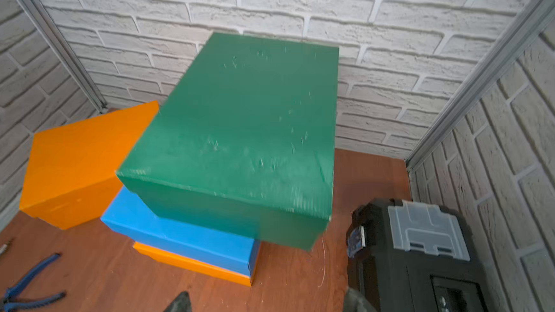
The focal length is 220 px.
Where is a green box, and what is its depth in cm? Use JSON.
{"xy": [228, 165], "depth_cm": 25.7}
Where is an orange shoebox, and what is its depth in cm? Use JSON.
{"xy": [72, 182], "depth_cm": 50.8}
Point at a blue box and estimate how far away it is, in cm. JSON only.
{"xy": [228, 250], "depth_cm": 32.9}
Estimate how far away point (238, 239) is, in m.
0.337
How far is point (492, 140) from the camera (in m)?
0.449
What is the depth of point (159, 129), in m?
0.283
